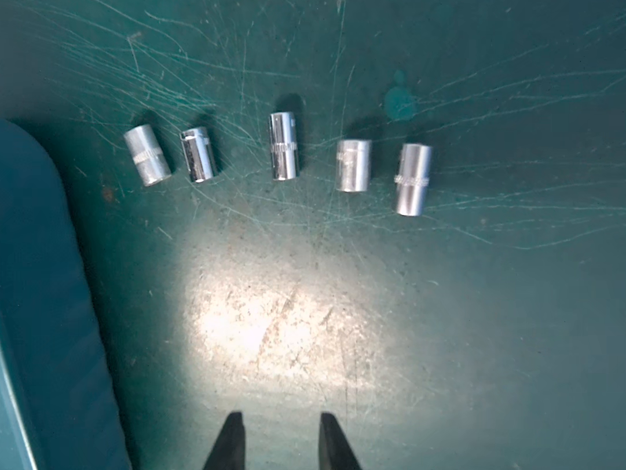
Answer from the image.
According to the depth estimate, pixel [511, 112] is fifteen centimetres from the camera.
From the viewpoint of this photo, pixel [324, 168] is sixteen centimetres away.
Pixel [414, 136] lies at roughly sixteen centimetres from the camera.
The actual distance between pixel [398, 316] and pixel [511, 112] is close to nine centimetres.
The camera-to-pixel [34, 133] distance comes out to eighteen centimetres.
